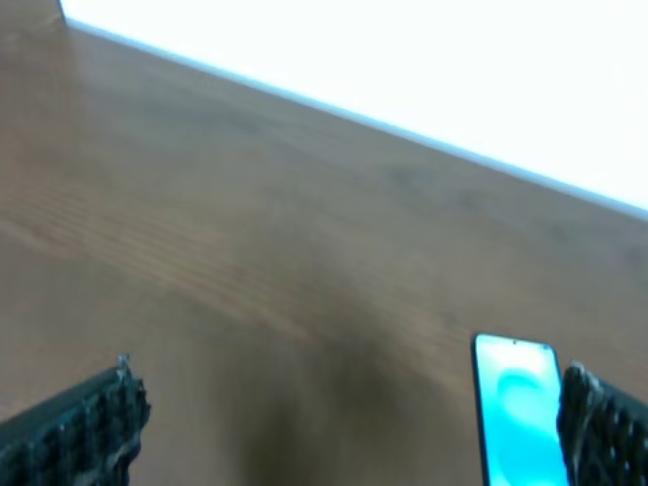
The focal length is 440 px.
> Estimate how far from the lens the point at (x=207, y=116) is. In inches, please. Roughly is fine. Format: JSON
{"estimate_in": 21}
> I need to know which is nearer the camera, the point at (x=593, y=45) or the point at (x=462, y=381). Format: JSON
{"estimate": "point at (x=462, y=381)"}
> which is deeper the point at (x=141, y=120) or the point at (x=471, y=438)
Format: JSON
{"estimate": "point at (x=141, y=120)"}
